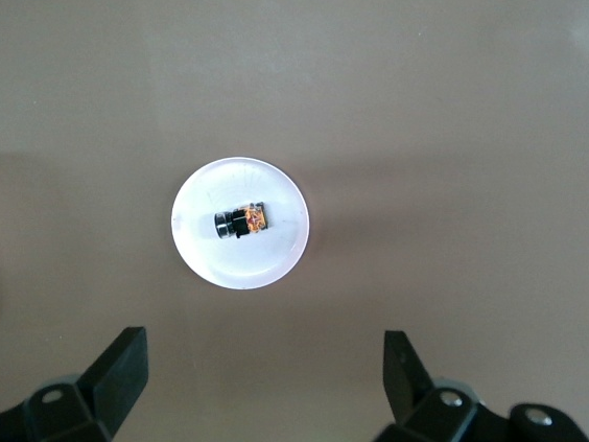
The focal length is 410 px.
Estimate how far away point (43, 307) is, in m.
0.584
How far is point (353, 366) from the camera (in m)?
0.608
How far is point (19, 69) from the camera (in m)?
0.518
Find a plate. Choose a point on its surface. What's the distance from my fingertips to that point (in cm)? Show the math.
Where the fingertips would meet: at (269, 340), depth ≈ 16.4 cm
Plate: at (250, 261), depth ≈ 57.1 cm
Forward = object depth - fingertip depth = 57.1 - 16.4 = 40.7 cm
Right of the fingertips ≈ -5.4 cm
Down from the fingertips ≈ 3.7 cm
Straight-line distance = sqrt(forward^2 + right^2 + down^2) = sqrt(40.7^2 + (-5.4)^2 + 3.7^2) = 41.2 cm
